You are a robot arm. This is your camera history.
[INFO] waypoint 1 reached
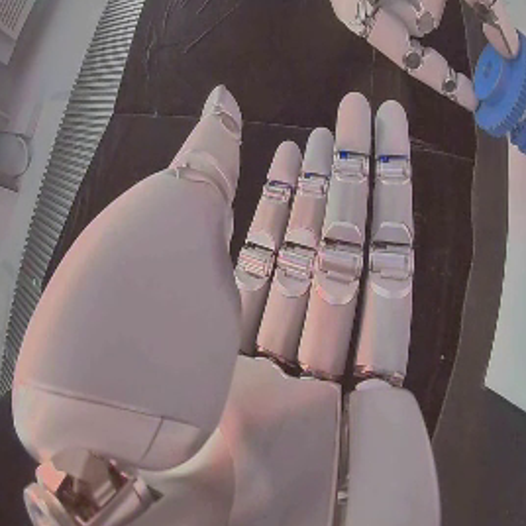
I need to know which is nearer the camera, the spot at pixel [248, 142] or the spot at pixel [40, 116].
The spot at pixel [248, 142]
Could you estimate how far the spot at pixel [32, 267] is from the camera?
40 inches
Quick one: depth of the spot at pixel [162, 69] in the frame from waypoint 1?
35 inches
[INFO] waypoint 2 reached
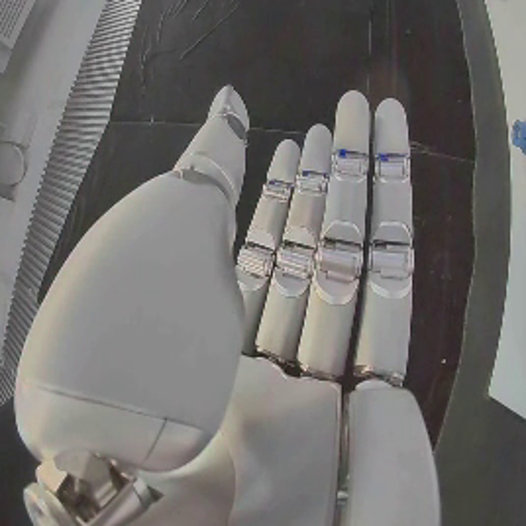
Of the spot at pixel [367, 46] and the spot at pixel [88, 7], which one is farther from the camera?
The spot at pixel [88, 7]
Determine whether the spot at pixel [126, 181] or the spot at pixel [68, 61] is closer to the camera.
The spot at pixel [126, 181]
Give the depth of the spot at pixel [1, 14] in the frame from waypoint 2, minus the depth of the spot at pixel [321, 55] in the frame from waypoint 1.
6 inches
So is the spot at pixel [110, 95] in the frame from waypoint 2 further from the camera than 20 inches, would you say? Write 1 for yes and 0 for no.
1
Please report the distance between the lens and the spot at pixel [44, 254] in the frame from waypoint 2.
39 inches
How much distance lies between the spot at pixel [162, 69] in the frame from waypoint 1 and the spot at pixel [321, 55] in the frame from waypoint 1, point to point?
25 inches
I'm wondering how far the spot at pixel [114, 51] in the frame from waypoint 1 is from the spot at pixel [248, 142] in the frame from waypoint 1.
35 inches
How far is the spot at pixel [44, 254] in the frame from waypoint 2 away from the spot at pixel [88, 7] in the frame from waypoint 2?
53 inches
